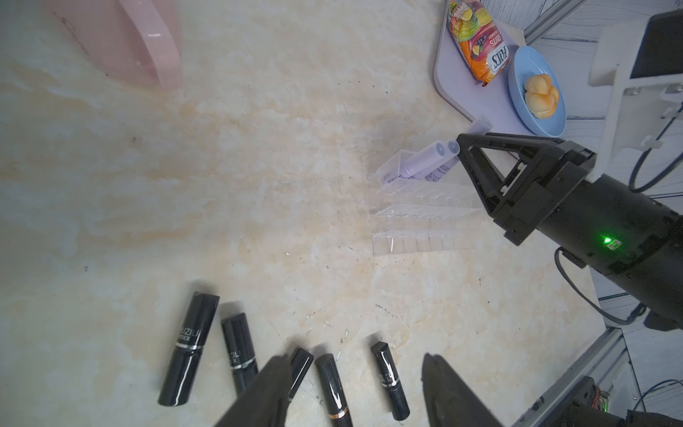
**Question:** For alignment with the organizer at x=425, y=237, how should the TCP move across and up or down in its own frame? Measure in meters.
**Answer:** right by 0.106 meters / down by 0.075 meters

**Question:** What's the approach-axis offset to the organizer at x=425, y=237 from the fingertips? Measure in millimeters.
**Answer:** 228 millimeters

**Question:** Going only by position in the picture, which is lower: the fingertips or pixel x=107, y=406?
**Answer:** pixel x=107, y=406

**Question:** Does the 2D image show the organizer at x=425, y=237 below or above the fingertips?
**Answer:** above

